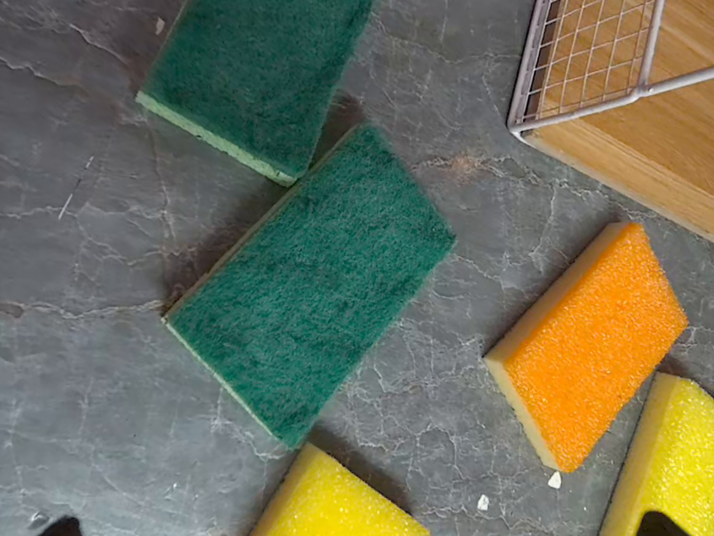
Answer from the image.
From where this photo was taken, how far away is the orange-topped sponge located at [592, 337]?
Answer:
The depth is 0.300m.
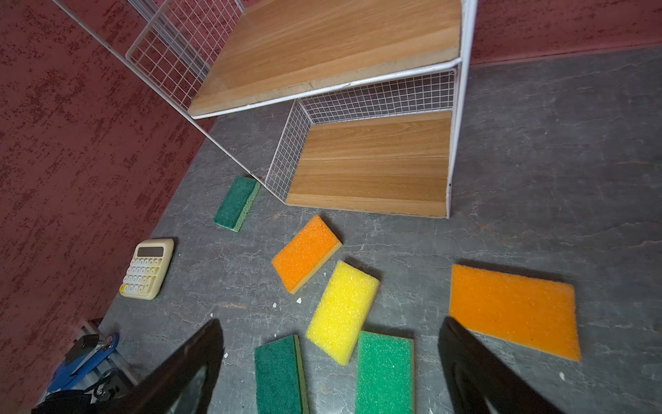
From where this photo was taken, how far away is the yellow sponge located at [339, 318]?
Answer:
The depth is 0.329m.
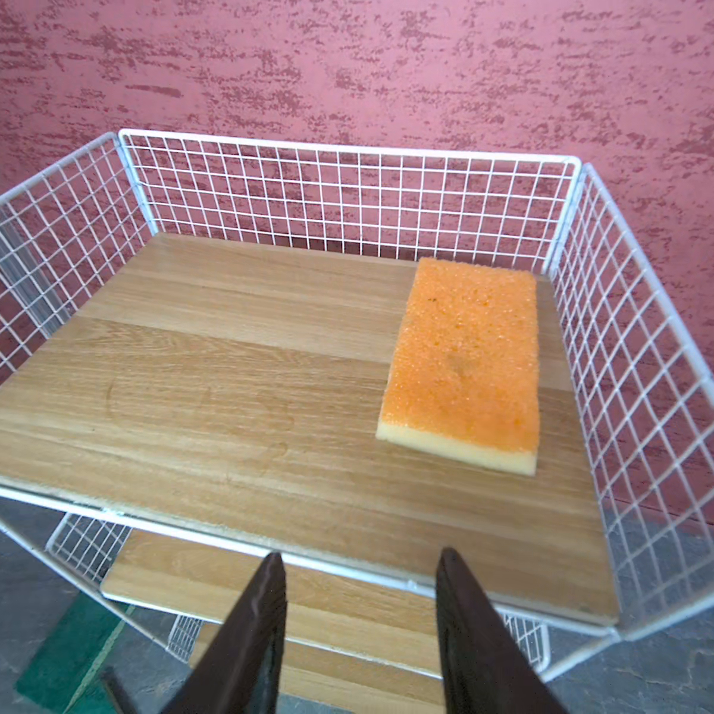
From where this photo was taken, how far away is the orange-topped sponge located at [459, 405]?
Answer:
The depth is 0.171m.
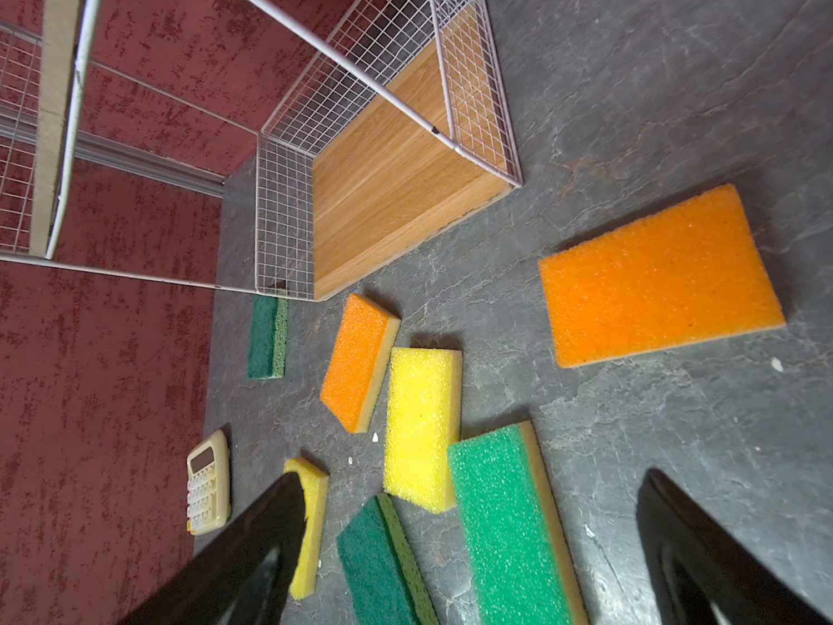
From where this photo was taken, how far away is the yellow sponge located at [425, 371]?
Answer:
The depth is 0.311m.
